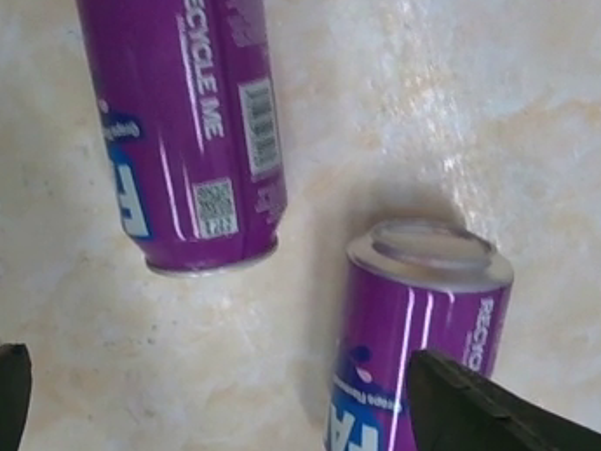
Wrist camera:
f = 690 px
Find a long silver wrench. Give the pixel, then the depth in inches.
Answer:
This image doesn't seem to have a long silver wrench in it.
depth of the surface at [568, 157]
Round it.
Answer:
Roughly 12 inches from the viewpoint.
